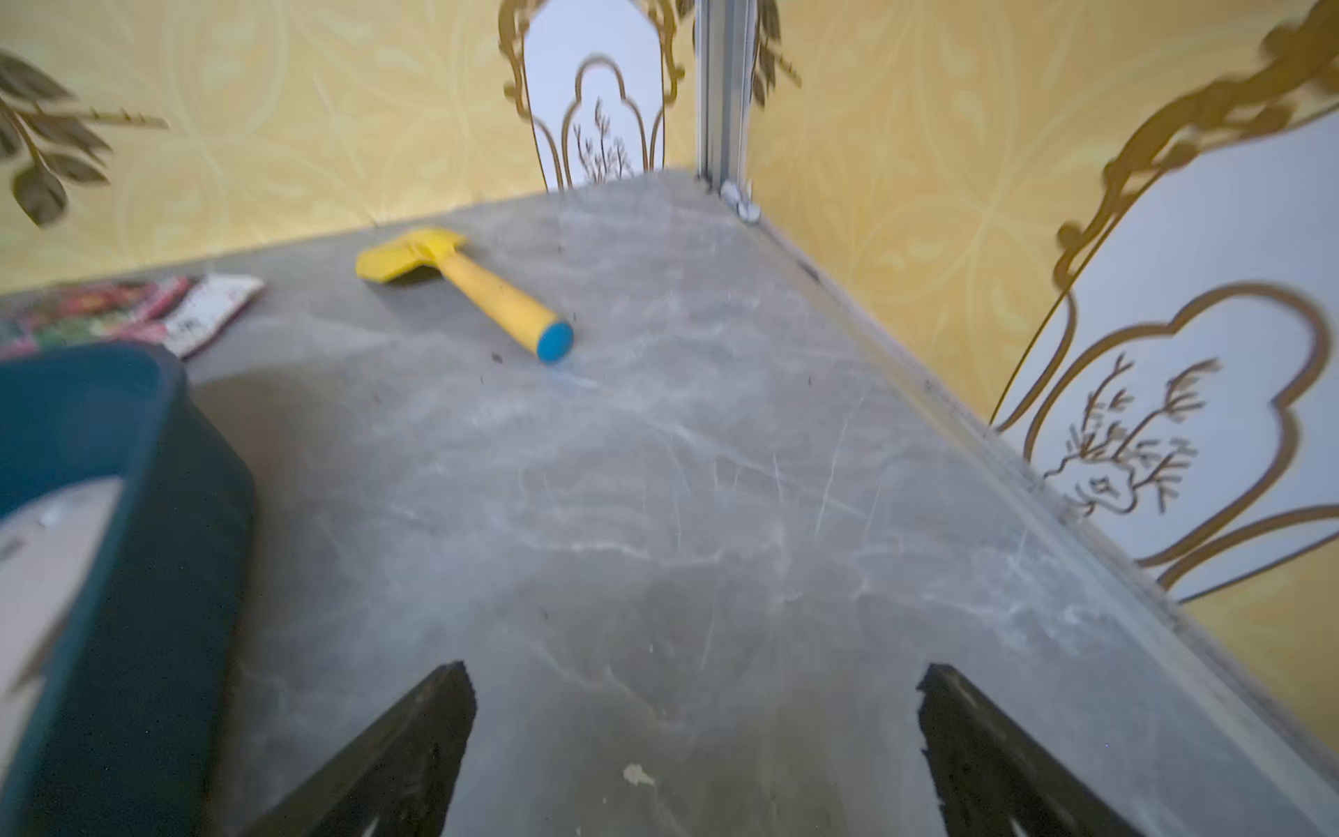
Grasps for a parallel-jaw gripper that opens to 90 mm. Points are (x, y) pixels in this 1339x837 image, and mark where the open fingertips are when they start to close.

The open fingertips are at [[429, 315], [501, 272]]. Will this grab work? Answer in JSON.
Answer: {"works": true}

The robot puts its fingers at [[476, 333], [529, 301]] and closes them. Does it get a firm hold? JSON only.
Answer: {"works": true}

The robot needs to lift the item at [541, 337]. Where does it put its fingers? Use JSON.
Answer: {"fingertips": [[439, 327], [493, 265]]}

